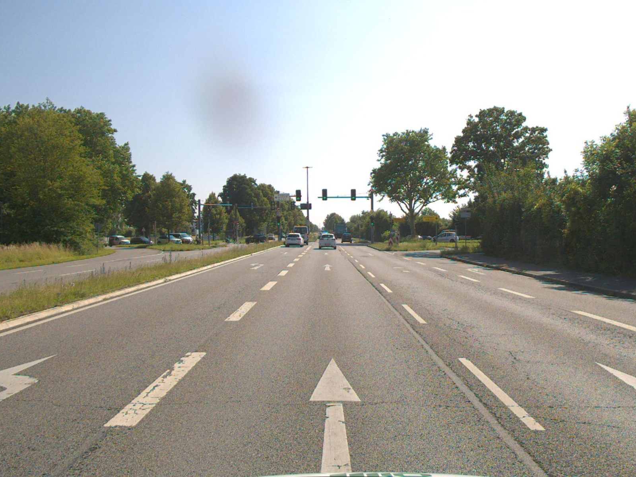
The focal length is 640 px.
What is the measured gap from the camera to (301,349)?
8.55 meters

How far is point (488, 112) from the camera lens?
5518cm

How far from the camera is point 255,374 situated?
23.3 ft

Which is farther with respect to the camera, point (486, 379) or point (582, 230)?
point (582, 230)

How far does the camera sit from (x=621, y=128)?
2503 cm

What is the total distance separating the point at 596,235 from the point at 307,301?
56.2 feet

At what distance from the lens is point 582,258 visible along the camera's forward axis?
2667 cm

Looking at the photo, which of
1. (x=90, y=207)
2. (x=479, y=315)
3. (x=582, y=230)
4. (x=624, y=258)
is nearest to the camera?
(x=479, y=315)

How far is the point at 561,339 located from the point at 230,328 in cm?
513

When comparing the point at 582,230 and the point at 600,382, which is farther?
the point at 582,230

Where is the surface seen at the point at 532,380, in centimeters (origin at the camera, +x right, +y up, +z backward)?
(230, -145, -679)

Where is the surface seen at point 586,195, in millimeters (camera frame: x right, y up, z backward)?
(11435, 1727, -26828)

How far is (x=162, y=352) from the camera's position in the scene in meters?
8.40

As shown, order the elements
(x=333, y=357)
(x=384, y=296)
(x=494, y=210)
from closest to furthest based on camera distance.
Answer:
1. (x=333, y=357)
2. (x=384, y=296)
3. (x=494, y=210)

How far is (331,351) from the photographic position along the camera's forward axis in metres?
8.40

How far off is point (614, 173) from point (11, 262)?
35.0 m

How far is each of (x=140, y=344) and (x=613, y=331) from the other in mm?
7571

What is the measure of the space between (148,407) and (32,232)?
52.2m

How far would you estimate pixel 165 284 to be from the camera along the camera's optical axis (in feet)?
61.3

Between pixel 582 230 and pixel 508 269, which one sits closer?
pixel 582 230

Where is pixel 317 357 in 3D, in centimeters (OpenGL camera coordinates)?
(0, -141, -796)

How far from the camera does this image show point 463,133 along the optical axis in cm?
5531

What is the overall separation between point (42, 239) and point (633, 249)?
4528 centimetres
